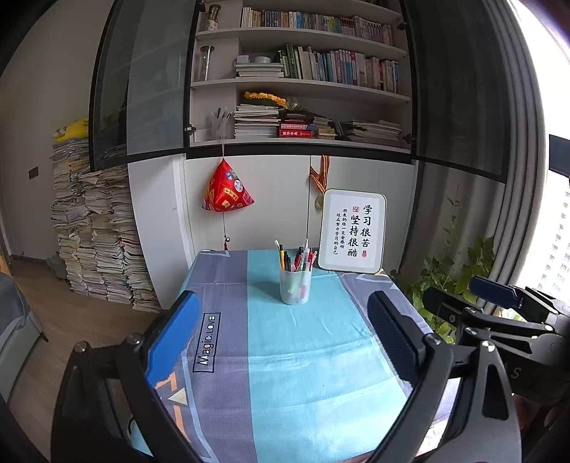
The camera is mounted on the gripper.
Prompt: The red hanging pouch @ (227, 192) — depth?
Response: That's 73.7 centimeters.

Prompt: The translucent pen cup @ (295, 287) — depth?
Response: That's 47.5 centimeters.

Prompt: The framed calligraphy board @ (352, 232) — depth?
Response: That's 62.5 centimeters.

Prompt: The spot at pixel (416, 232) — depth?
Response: That's 100.8 centimeters.

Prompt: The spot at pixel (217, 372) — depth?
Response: That's 31.1 centimeters.

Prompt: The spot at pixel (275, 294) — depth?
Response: That's 53.0 centimeters.

